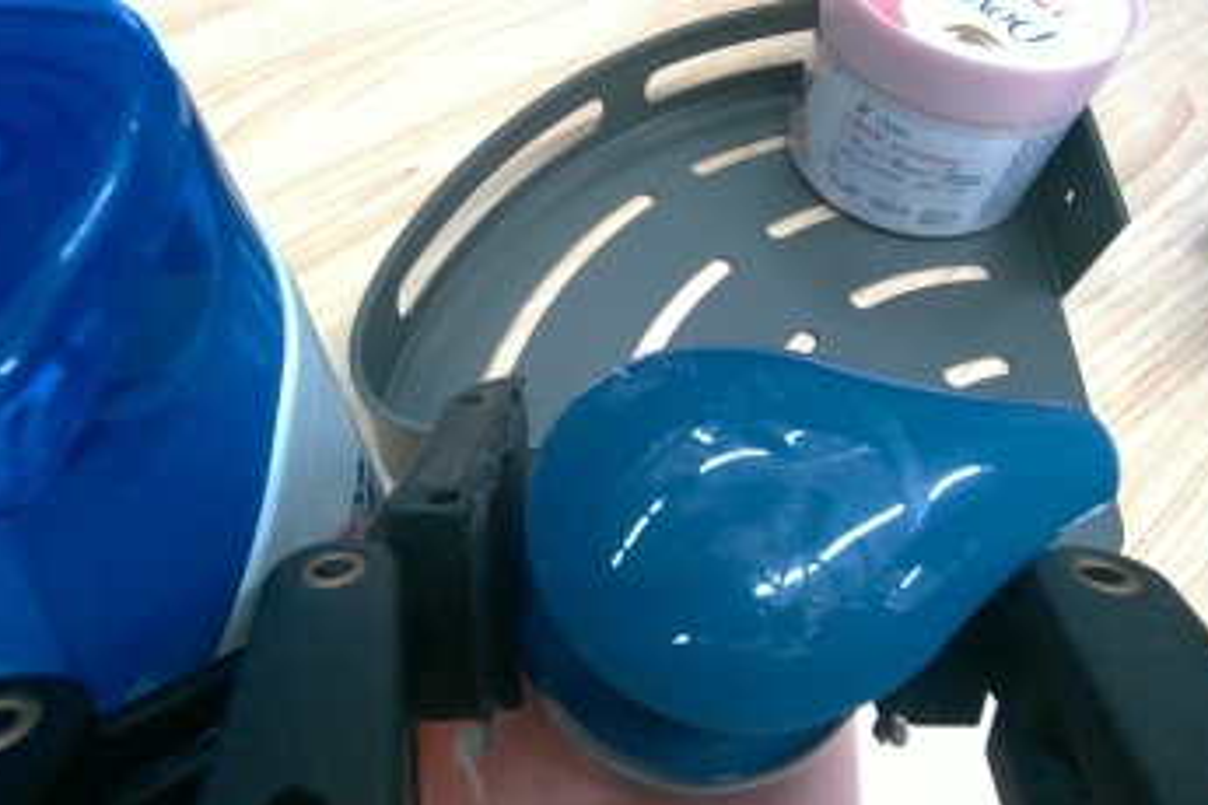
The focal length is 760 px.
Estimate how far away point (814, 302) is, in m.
0.258
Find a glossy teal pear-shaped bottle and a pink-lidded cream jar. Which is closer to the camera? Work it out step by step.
Glossy teal pear-shaped bottle: at (789, 509), depth ≈ 7.3 cm
Pink-lidded cream jar: at (950, 82), depth ≈ 22.5 cm
Depths: 7.3 < 22.5
Answer: glossy teal pear-shaped bottle
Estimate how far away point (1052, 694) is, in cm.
6.4
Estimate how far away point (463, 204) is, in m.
0.254
